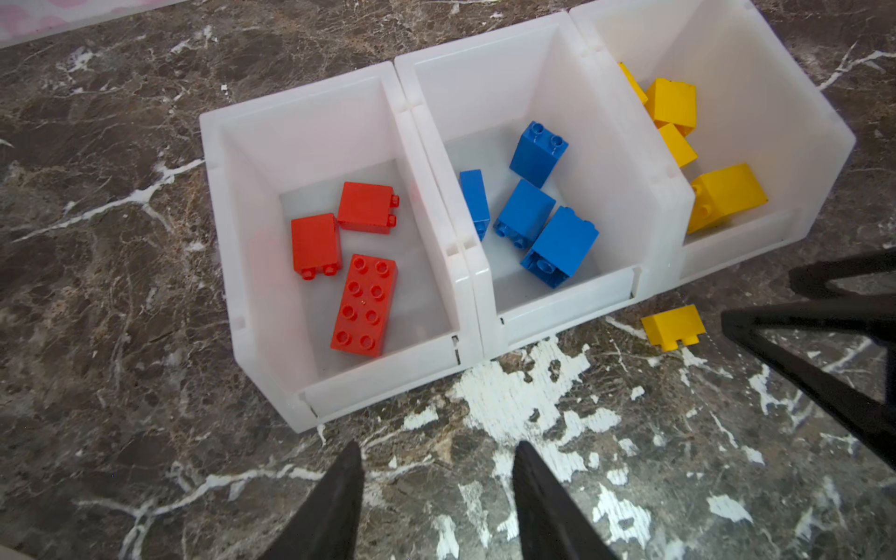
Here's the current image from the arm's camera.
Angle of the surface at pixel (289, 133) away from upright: 1°
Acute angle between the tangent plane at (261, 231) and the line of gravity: 1°
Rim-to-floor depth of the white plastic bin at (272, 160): 3 in
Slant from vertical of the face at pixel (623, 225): 1°
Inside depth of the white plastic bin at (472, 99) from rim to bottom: 3 in
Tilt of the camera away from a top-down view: 16°
